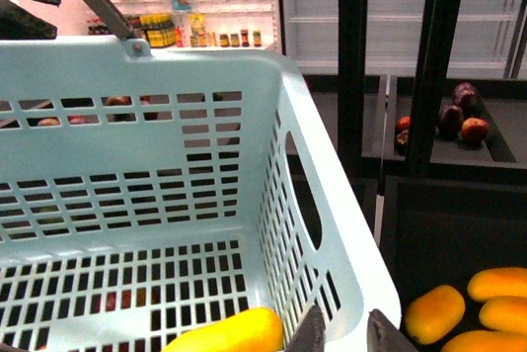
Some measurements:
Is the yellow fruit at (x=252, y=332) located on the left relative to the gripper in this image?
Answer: Yes.
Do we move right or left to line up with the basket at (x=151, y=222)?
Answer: Left, as far as I can tell.
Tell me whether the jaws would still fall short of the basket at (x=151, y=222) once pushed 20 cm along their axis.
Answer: Yes.
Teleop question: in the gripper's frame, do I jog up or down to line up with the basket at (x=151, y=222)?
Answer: Move the gripper down.
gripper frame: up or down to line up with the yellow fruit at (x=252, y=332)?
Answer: You'd move down.
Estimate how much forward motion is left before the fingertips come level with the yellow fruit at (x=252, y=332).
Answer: Still 15.5 cm.
